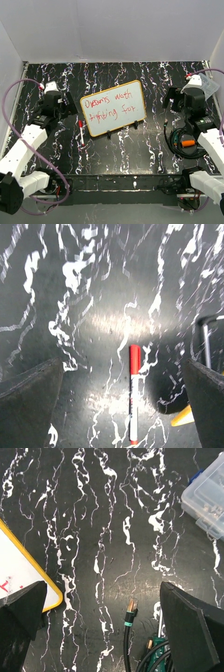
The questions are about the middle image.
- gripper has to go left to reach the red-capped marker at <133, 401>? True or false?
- False.
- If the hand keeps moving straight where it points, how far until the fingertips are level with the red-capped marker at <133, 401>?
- 3.4 centimeters.
